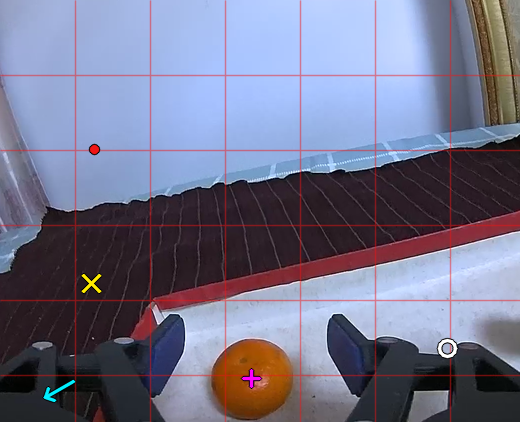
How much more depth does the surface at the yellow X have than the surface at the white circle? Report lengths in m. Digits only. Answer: 0.186
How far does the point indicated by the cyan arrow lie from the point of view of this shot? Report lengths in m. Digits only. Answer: 0.062
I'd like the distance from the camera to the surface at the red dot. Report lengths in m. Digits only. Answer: 0.951
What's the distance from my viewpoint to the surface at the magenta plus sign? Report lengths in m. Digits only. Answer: 0.169
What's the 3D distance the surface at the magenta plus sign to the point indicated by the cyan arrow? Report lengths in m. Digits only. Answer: 0.122
